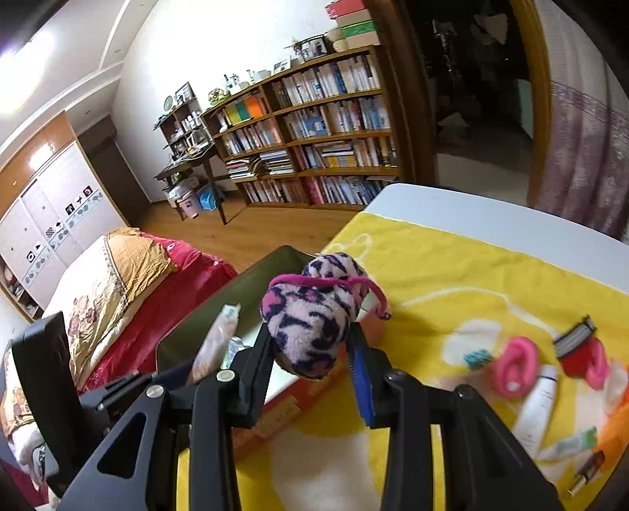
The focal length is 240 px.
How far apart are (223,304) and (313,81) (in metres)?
1.446

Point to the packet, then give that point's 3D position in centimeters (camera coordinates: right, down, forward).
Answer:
[216,338], at (-7.6, 5.8, 18.1)

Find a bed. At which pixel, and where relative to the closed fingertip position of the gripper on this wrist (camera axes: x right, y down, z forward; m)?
(118,283), offset (-0.991, 0.044, 0.828)

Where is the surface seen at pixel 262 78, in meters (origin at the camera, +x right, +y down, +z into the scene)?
(-0.349, -1.390, 1.333)

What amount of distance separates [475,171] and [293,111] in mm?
1668

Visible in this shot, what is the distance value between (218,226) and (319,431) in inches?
92.88

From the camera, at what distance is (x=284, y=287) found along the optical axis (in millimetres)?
125

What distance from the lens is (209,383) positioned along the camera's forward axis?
7.0 cm

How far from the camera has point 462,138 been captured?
2.127 m

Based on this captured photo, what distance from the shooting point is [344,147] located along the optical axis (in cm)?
141.2

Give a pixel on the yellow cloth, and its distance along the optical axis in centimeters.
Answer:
(452, 275), 27.7 centimeters

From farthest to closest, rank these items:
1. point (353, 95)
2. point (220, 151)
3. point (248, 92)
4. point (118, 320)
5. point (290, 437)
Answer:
point (220, 151)
point (248, 92)
point (353, 95)
point (118, 320)
point (290, 437)

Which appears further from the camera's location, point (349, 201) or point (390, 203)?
point (349, 201)

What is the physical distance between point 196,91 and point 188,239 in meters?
1.598

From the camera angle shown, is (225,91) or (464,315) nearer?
(464,315)

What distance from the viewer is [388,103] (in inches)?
39.82

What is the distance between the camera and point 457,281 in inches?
10.53

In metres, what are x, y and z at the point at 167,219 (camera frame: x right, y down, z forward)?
(-2.198, -0.751, 3.216)

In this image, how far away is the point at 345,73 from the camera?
1.011 m

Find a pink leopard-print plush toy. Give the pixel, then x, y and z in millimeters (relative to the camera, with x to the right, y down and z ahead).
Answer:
[315,315], at (2, 21, 108)

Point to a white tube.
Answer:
[539,405]

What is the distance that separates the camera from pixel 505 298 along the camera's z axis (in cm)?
22.0

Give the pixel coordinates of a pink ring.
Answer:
(515, 366)
